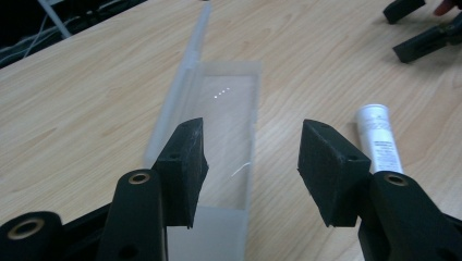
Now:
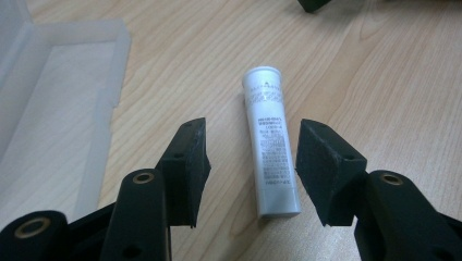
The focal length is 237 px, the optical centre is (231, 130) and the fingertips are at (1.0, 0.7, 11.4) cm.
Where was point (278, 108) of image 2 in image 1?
[389, 135]
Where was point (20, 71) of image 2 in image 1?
[191, 92]
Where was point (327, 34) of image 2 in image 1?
[422, 81]
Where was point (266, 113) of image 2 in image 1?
[380, 138]
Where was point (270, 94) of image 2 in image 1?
[383, 124]
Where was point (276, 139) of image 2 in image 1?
[389, 157]
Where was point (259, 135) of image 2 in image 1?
[376, 153]
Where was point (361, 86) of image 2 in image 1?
[455, 125]
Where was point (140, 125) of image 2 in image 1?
[274, 137]
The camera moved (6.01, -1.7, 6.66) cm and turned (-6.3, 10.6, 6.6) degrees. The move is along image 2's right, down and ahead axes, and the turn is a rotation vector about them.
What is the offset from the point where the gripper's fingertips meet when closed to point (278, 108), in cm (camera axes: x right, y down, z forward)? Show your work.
Match in image 1: (389, 135)
Lens distortion: small
With the camera's turn undone = (389, 135) rotated by (6.3, -10.6, -6.6) degrees = (331, 95)
Disparity in x = 331 - 278 = 53 px
Pixels from centre = 331 - 231 = 100 px
Depth = (focal length × move right - pixels from centre × move ahead) / disparity = (237 × 6.01 - 100 × 6.66) / 53 = (1424.37 - 666) / 53 = 758.37 / 53 = 14.3 cm
Right of the camera = (x - centre x) × depth / focal length = (278 - 231) × 14.3 / 237 = 2.8 cm
Down from the camera = (y - centre y) × depth / focal length = (108 - 130) × 14.3 / 237 = -1.3 cm
From the fingertips = (right, down, depth) - fingertips = (2.8, -1.3, 14.3) - (1.0, 0.7, 11.4) = (1.8, -2.0, 2.9) cm
Between the fingers? no
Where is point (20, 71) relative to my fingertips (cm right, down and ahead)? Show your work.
Match in image 1: (191, 92)
Lens distortion: small
With the camera's turn undone = (191, 92) rotated by (6.3, -10.6, -6.6) degrees = (136, 70)
Disparity in x = 136 - 20 = 116 px
Pixels from centre = 136 - 231 = -95 px
Depth = (focal length × move right - pixels from centre × move ahead) / disparity = (237 × 6.01 - (-95) × 6.66) / 116 = (1424.37 - (-632.7)) / 116 = 2057.07 / 116 = 17.7 cm
Right of the camera ≈ -15.9 cm
Down from the camera ≈ -4.5 cm
From the fingertips = (right, down, depth) - fingertips = (-15.9, -4.5, 17.7) - (1.0, 0.7, 11.4) = (-16.9, -5.2, 6.3) cm
Between the fingers? no
